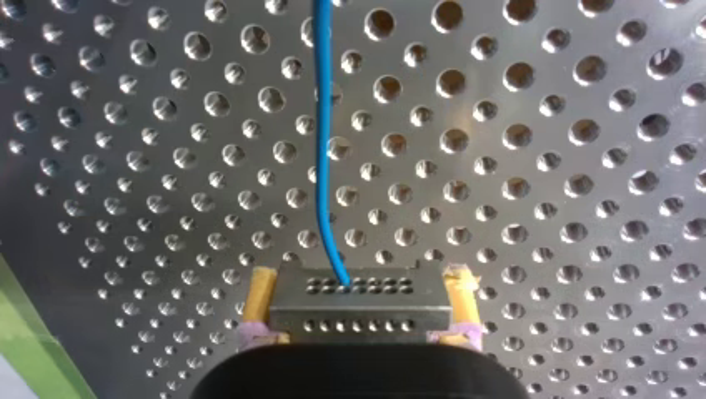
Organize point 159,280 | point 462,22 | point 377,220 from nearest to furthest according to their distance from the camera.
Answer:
point 462,22 < point 377,220 < point 159,280

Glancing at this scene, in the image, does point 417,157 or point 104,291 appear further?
point 104,291

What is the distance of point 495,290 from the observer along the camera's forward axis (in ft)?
0.663

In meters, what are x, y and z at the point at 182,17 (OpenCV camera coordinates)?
(-0.054, -0.062, 0.158)

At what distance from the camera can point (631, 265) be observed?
0.608ft

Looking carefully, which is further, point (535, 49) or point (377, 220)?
point (377, 220)

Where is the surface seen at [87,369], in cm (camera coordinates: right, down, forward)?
(-15.1, 8.8, 28.4)

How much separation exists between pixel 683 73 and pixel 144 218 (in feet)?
0.651

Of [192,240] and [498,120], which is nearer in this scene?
[498,120]

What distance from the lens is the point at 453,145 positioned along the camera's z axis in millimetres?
171

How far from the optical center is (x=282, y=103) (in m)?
0.172

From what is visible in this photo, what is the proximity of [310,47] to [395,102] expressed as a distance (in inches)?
1.25

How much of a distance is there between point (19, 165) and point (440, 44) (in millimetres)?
173

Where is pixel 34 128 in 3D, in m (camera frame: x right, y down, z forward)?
(-0.122, -0.032, 0.192)

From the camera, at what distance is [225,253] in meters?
0.214

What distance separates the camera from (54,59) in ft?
0.569

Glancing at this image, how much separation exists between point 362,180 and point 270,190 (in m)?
0.036

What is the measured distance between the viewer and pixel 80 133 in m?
0.190

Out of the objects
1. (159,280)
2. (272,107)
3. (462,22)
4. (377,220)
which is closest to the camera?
(462,22)

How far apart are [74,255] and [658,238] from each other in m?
0.241

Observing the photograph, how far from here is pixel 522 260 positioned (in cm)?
19.1

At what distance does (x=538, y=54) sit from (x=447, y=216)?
0.064 metres

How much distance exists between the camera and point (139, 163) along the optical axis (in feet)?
0.643
